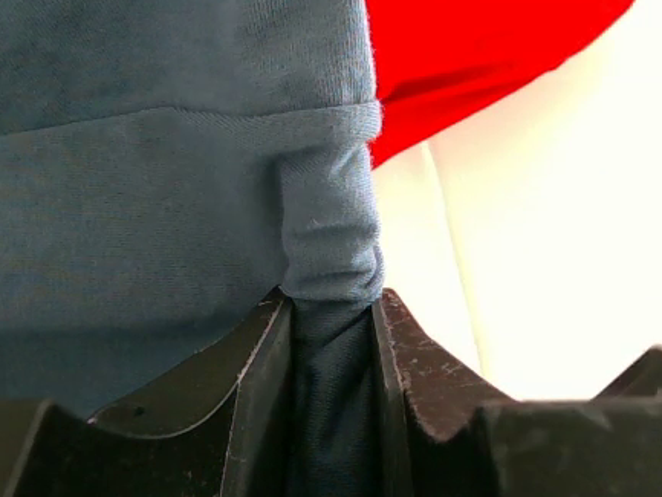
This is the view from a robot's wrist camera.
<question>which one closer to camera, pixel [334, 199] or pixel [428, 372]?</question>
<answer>Pixel [428, 372]</answer>
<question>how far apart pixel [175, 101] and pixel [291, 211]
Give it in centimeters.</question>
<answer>4.3 centimetres</answer>
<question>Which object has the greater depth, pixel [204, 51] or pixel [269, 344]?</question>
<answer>Pixel [204, 51]</answer>
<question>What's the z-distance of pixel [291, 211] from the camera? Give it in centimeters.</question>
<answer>12.4 centimetres</answer>
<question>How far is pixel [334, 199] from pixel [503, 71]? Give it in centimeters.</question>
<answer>48.2 centimetres</answer>
